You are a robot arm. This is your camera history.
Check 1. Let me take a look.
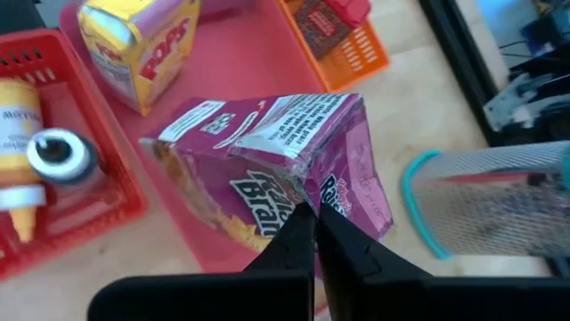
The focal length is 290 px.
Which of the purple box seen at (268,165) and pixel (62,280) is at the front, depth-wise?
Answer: The purple box seen at (268,165)
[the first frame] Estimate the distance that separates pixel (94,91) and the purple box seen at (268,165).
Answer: 7.4 inches
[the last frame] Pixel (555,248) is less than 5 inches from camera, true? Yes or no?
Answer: No
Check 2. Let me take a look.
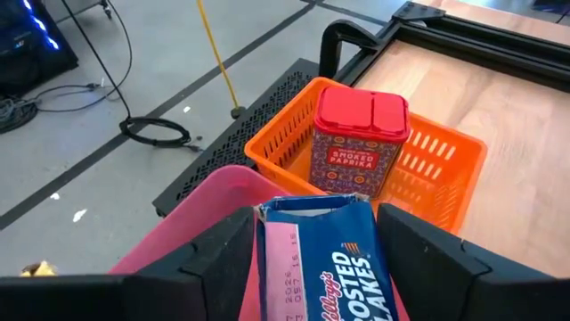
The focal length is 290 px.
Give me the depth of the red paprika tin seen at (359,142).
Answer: 7.8 inches
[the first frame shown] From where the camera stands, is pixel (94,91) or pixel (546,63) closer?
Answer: Pixel (94,91)
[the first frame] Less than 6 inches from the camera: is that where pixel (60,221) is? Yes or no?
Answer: No
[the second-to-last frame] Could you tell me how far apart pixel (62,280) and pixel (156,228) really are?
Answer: 3.1 inches
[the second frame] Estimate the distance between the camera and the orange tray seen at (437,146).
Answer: 9.2 inches
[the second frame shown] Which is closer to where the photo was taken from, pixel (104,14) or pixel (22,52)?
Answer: Pixel (22,52)
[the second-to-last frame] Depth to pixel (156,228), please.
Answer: 10.6 inches
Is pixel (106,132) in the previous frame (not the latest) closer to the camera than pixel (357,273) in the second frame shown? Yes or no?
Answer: No
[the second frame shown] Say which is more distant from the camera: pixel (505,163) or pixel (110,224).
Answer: Pixel (110,224)
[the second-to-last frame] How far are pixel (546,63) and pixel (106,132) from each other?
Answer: 30.9 inches
